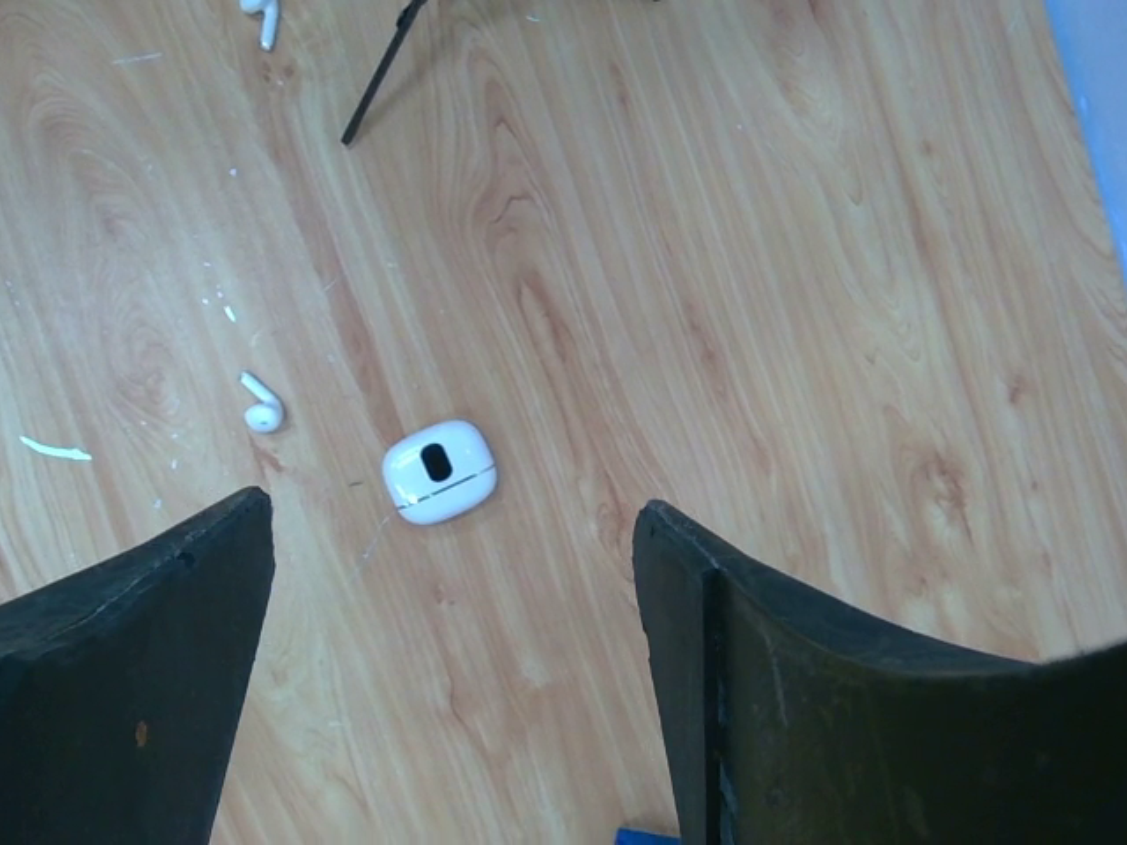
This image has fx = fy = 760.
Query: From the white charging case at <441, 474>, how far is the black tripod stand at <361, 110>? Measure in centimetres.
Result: 18.3 centimetres
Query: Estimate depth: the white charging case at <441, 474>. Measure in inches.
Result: 14.5 inches
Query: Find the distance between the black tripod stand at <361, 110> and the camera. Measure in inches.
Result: 14.6 inches
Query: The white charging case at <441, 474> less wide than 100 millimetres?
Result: yes
